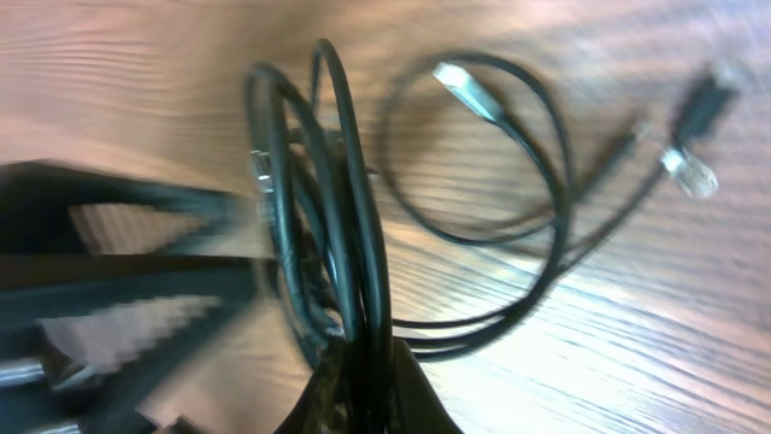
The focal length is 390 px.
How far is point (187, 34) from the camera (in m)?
0.275
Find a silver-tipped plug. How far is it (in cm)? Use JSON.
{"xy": [451, 74], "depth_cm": 19.1}
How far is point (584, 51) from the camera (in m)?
0.160
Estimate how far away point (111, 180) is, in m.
0.153
